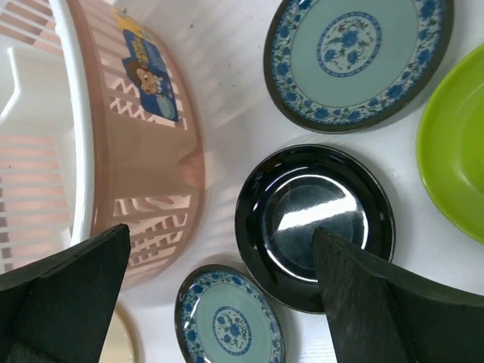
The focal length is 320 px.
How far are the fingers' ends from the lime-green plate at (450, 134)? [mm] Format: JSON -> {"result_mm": 189}
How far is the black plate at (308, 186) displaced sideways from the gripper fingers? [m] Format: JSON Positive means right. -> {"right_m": 0.075}
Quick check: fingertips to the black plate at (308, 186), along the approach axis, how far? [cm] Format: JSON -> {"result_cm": 11.1}
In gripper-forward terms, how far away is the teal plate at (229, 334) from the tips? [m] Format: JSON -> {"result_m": 0.026}
